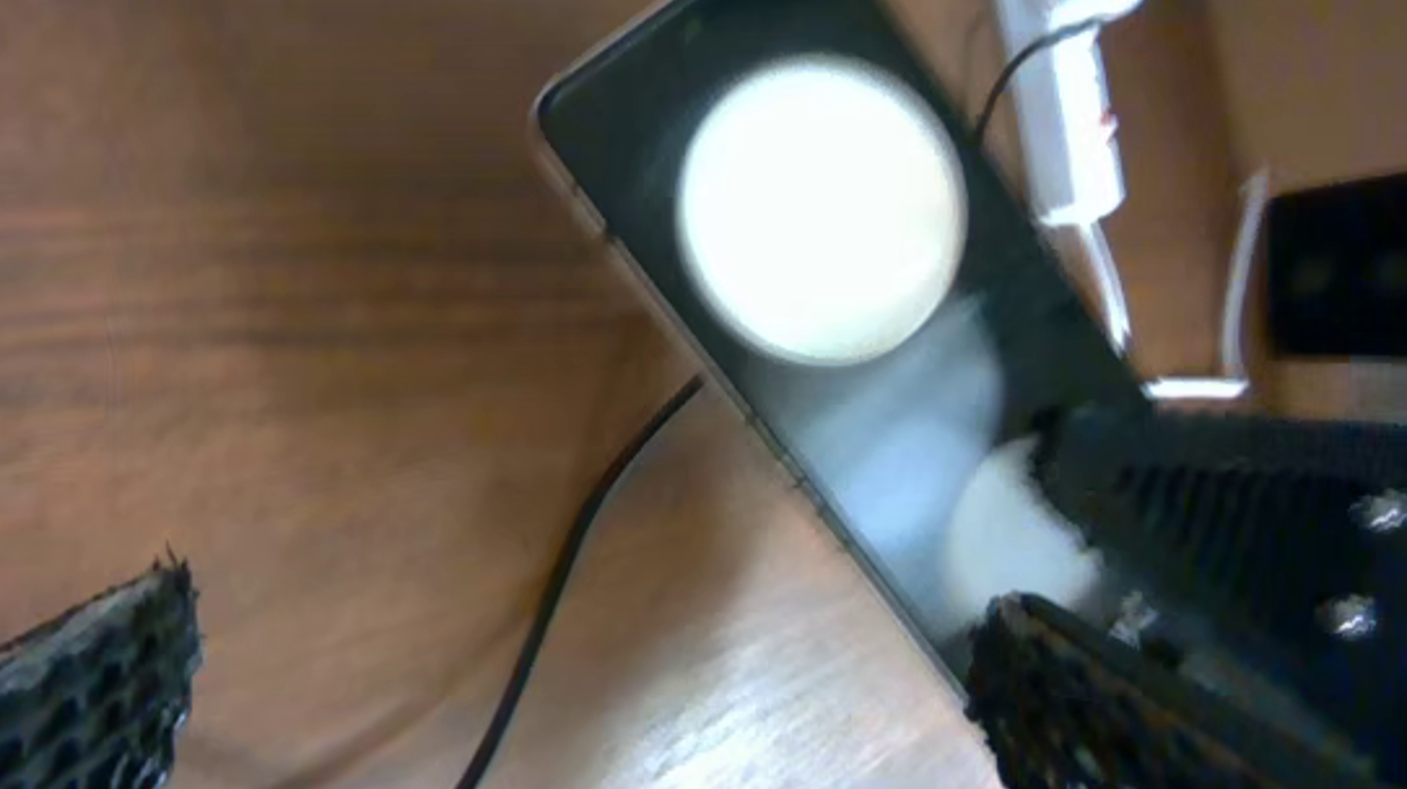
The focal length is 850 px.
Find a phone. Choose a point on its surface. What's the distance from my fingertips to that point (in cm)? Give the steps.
Where the fingertips would meet: at (595, 631), depth ≈ 9.5 cm
Phone: at (889, 426), depth ≈ 15.7 cm
Ahead = object depth - fingertip depth = 15.7 - 9.5 = 6.2 cm
Right of the fingertips ≈ 5.4 cm
Down from the fingertips ≈ -1.6 cm
Distance = √(ahead² + right² + down²) = √(6.2² + 5.4² + (-1.6)²) = 8.4 cm
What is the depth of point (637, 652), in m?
0.249
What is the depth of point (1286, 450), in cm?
16.0
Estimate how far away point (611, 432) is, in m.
0.253
